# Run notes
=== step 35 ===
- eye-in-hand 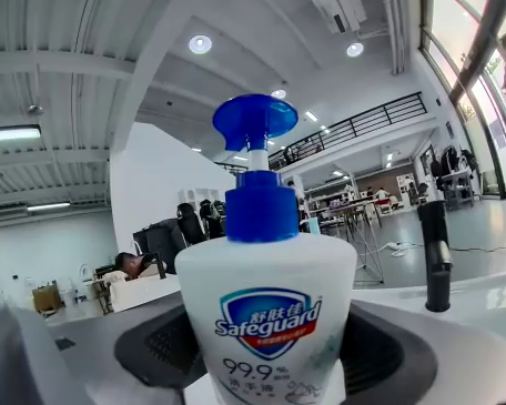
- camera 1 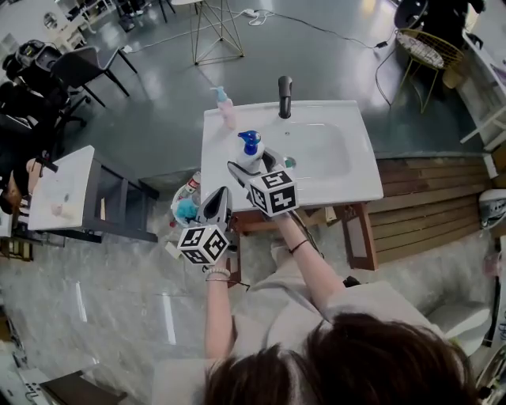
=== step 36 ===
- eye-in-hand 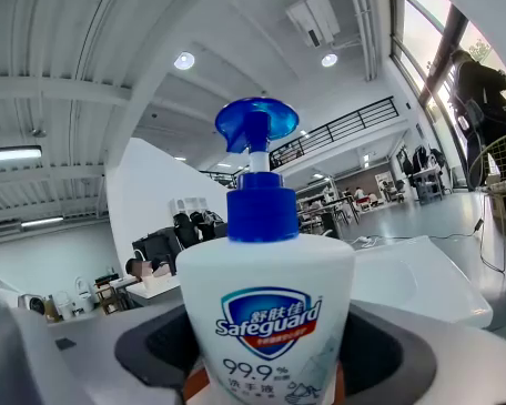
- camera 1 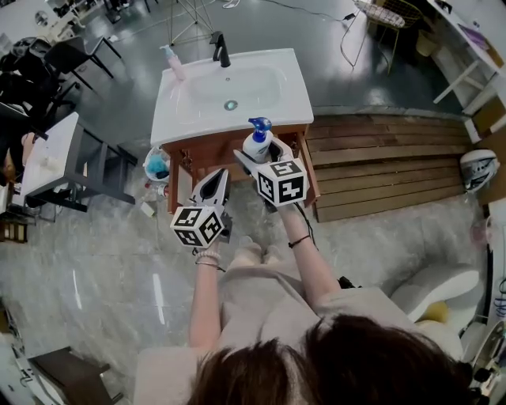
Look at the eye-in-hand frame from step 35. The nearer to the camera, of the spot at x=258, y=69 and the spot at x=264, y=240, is the spot at x=264, y=240.
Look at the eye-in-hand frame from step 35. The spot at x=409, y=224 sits 2.4 meters from the camera.
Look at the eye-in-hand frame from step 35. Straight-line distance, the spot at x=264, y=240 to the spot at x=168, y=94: 7.3 meters.
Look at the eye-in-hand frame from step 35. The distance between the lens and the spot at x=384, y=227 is 2.8 meters.
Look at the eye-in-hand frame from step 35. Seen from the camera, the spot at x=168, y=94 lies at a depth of 5.4 meters.
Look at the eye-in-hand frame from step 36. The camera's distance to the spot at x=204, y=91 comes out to 5.8 meters.
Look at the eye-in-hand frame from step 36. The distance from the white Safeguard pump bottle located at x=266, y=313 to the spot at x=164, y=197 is 4.3 meters.
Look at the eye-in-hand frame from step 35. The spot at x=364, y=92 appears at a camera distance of 4.7 meters.
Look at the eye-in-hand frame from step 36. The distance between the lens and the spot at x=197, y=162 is 9.2 meters.
